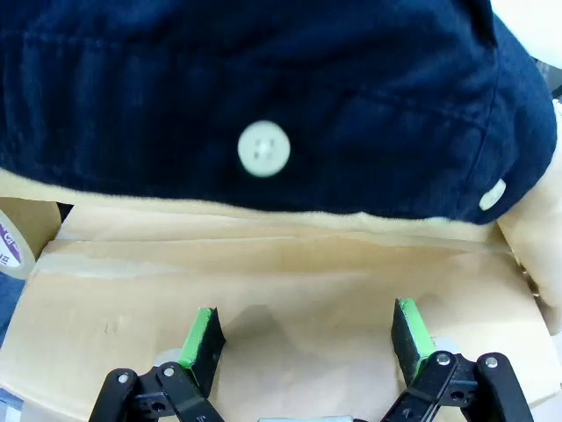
(1) Tell me how far into the scene the spot at (126, 403) sits, measured from the camera.
Solution: 7.9 cm
(2) Tell me how far into the scene the spot at (443, 360) sits, measured from the camera.
Solution: 8.8 cm
(3) Tell me how far into the scene the spot at (111, 394) sits, measured from the camera.
Solution: 8.0 cm
